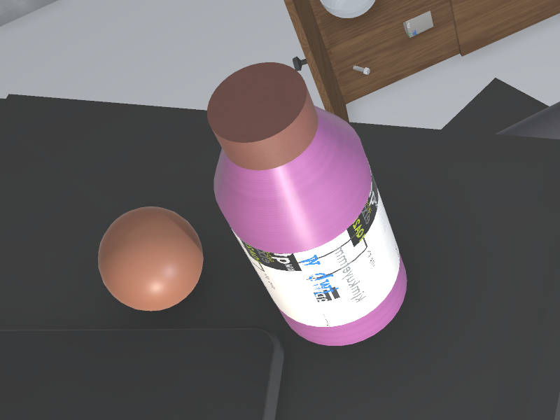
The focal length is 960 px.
point-to-point distance the bottle at <304, 206>–point <77, 281>: 149 millimeters
the bottle at <304, 206> camera depth: 283 millimeters
point <134, 213> or point <157, 101> nearer camera: point <134, 213>
depth of the ball at <150, 258>: 346 millimeters
